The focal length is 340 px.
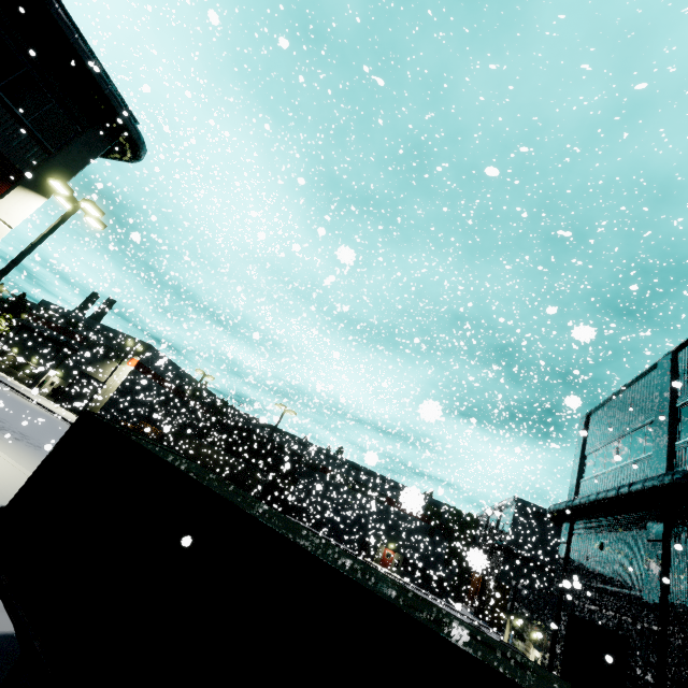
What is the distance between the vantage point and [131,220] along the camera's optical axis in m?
8.30

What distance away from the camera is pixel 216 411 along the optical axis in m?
59.5

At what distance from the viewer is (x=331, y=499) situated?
51.8 metres

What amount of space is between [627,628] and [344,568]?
14.9 metres

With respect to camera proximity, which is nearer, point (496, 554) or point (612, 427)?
point (612, 427)

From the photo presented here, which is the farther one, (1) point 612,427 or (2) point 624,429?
(1) point 612,427

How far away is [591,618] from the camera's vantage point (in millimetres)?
14031

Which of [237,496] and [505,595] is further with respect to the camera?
[505,595]

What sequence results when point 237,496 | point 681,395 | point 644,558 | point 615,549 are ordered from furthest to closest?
1. point 615,549
2. point 681,395
3. point 644,558
4. point 237,496

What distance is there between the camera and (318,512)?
51156mm

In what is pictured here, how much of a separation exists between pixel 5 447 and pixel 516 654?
2115 cm

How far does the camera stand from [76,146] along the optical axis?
48.1 feet

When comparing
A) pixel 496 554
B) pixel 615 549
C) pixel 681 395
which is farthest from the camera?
pixel 496 554

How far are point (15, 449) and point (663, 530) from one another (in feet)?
86.6

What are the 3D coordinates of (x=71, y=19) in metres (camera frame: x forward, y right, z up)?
(13.27, -10.51, 12.50)

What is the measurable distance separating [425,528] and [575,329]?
2091 inches

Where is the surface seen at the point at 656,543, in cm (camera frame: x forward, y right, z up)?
(1144, 1038, -663)

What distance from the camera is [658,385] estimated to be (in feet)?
47.0

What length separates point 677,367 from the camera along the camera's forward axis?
543 inches

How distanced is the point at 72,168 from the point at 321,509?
4940cm

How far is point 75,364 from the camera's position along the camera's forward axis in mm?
44156

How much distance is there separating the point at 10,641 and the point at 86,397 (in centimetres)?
4427

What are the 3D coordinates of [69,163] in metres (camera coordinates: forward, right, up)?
(14.59, -11.65, 7.63)
